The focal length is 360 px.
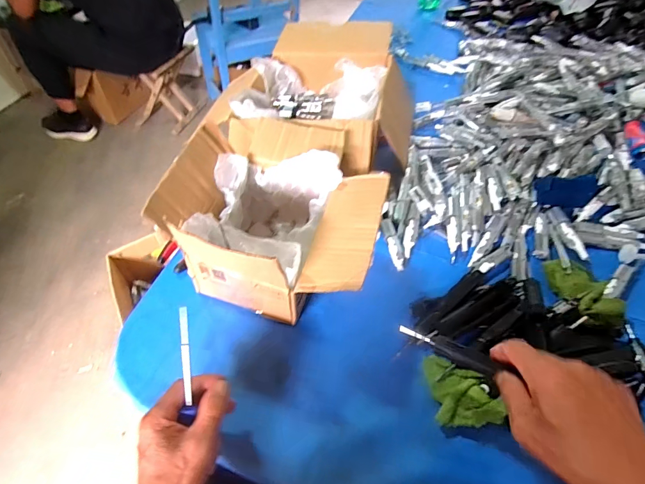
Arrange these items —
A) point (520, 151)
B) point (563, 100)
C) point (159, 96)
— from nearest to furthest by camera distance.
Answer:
1. point (520, 151)
2. point (563, 100)
3. point (159, 96)

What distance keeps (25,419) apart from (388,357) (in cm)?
110.6

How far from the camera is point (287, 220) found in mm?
576

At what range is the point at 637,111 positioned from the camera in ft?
2.576

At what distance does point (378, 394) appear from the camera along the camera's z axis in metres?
0.447

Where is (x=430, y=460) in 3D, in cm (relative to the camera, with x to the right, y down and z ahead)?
(11.5, 23.5, 40.3)

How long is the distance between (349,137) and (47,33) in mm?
1437

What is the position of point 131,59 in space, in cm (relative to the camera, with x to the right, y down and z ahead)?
(-85.6, -81.7, 154.5)

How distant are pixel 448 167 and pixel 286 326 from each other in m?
0.422

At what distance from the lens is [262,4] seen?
1.443m

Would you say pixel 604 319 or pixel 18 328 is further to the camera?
pixel 18 328

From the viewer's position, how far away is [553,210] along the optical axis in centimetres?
60.8

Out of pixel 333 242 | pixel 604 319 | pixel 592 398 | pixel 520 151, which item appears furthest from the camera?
pixel 520 151

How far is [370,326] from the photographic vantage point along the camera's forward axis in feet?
1.643

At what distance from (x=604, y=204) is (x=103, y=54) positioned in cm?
177.7

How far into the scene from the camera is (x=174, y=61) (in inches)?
60.56

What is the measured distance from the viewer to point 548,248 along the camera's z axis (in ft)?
1.897

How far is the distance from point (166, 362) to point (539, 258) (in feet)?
1.827

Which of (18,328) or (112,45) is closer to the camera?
(18,328)

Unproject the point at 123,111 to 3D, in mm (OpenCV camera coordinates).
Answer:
(-1023, -667, 1765)

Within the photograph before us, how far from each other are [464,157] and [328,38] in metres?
0.410

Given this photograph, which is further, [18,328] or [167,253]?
[18,328]

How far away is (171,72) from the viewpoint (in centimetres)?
168.4
